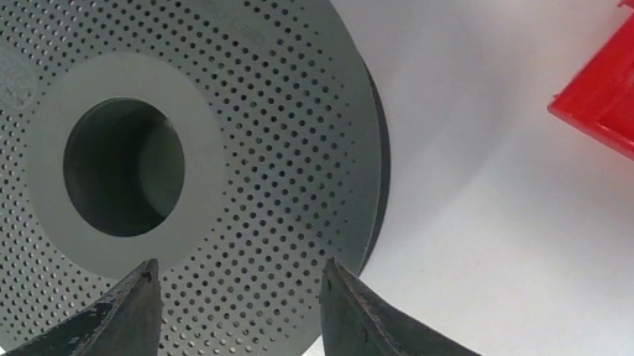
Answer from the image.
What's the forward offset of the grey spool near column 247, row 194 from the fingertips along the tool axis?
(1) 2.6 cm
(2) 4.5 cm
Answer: 2
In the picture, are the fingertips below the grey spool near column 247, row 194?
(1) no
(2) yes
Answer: 2
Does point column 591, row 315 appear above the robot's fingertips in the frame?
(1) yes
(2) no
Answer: 2
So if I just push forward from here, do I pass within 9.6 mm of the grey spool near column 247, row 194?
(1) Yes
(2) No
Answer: 2
